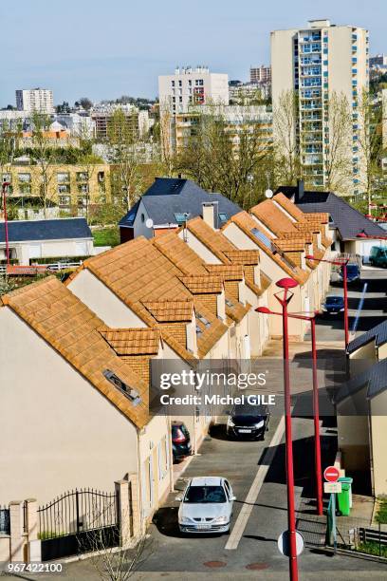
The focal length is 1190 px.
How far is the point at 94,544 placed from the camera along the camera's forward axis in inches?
1163

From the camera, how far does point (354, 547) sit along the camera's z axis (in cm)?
3030

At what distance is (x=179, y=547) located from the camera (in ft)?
101

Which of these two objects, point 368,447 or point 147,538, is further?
point 368,447

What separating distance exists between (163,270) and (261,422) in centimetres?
926

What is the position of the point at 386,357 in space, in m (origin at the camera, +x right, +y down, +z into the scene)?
(6.75, 2.34, 41.56)

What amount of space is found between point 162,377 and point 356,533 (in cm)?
885

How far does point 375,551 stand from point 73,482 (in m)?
8.29

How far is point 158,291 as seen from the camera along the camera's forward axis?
45031 millimetres

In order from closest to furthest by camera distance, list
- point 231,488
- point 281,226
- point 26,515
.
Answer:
point 26,515 < point 231,488 < point 281,226

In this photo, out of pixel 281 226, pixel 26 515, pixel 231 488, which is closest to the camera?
pixel 26 515

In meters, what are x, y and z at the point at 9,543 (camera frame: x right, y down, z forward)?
(-4.57, 6.27, 29.45)

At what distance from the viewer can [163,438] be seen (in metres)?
35.8

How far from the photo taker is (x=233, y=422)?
43000 millimetres

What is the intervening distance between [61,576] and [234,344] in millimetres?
23990

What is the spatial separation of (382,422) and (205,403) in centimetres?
998

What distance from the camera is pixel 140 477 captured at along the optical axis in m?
32.1

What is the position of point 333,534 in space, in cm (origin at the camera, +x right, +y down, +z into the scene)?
(358, 624, 3036)

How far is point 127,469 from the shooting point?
105ft

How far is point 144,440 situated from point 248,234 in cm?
3312

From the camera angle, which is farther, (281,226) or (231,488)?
(281,226)

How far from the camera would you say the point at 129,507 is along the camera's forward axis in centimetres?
3097
